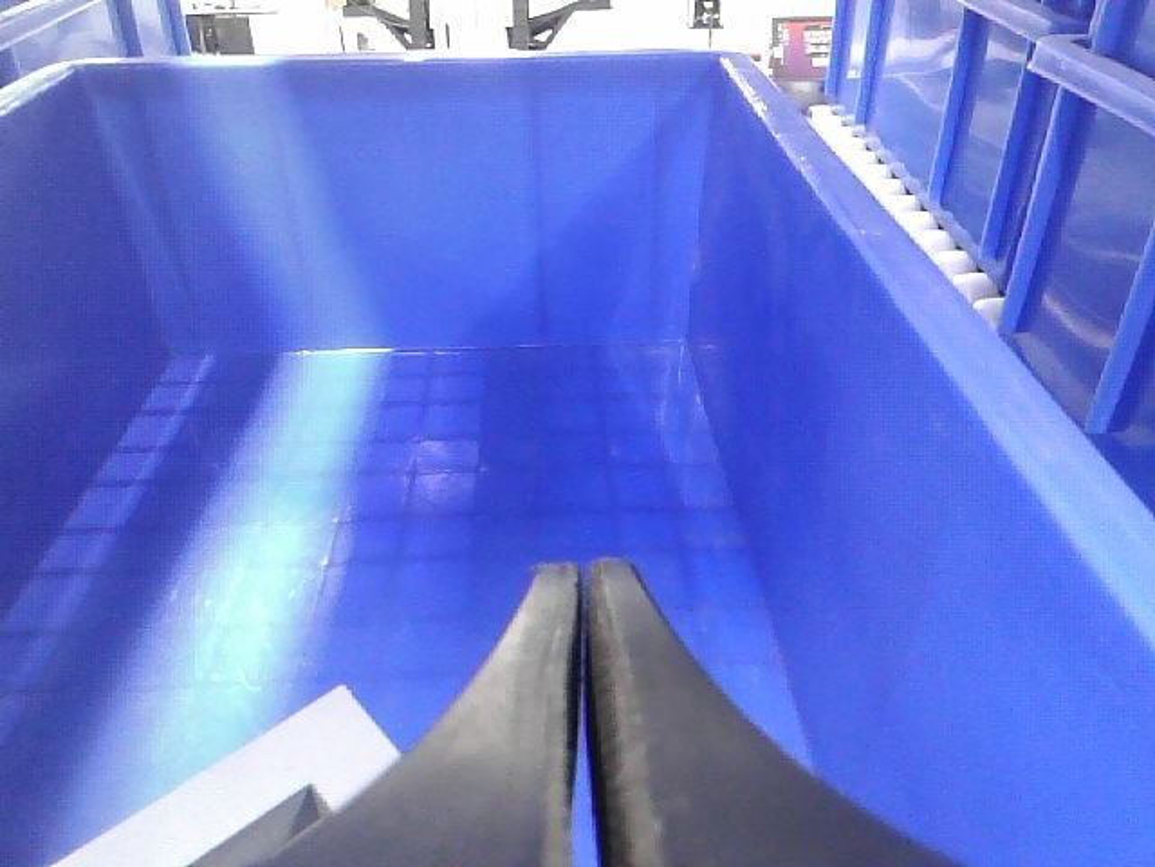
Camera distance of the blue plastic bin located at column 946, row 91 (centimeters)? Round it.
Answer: 67
